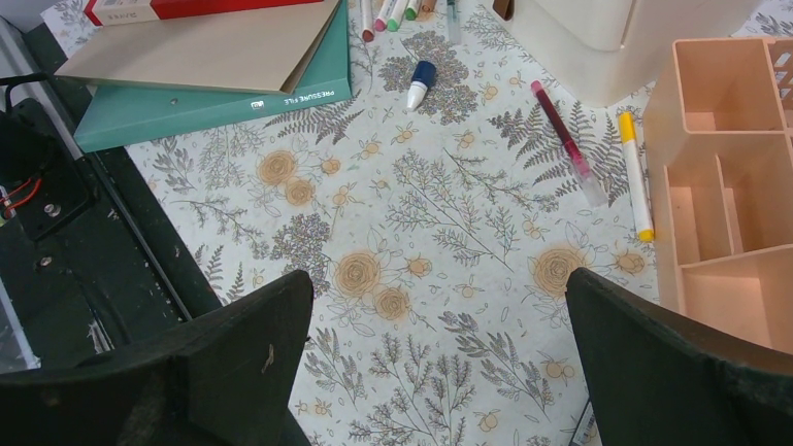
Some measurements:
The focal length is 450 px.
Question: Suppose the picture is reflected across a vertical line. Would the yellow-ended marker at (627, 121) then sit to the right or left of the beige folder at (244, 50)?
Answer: left

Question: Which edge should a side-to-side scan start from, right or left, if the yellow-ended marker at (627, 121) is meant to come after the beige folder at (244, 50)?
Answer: left

